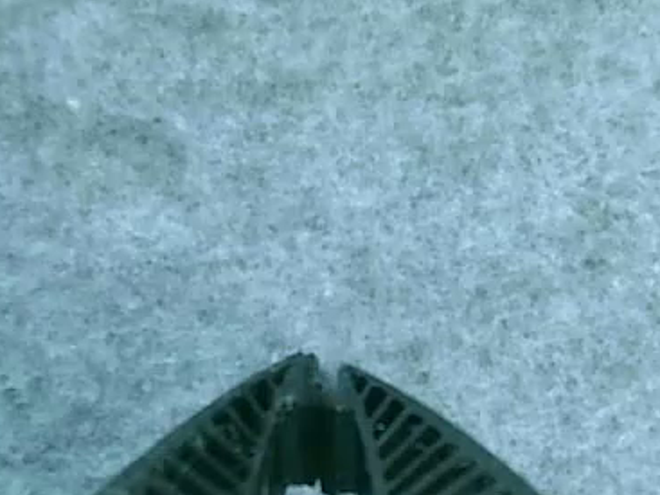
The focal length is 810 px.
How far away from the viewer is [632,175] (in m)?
0.15

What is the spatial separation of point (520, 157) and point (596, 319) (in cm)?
3.3

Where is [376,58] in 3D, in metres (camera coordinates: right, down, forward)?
(0.009, -0.036, 0.152)

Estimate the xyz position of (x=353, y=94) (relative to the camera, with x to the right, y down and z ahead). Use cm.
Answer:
(0.4, -2.9, 15.0)

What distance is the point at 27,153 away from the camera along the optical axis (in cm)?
14.7

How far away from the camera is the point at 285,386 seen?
4.60 inches

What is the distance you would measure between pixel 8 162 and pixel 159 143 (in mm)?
26

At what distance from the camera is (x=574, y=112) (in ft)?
0.50

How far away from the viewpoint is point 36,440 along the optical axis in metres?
0.14

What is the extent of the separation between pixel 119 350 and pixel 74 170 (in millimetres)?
33

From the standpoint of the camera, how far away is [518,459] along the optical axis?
140mm

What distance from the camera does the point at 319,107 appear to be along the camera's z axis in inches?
5.90

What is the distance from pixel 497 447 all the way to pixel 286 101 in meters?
0.07

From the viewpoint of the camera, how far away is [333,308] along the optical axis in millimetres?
144

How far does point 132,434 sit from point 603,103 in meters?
0.10

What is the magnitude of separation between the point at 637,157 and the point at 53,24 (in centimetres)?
11.1

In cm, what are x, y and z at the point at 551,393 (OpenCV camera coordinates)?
(3.9, 2.6, 14.2)

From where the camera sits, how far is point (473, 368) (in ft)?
0.47
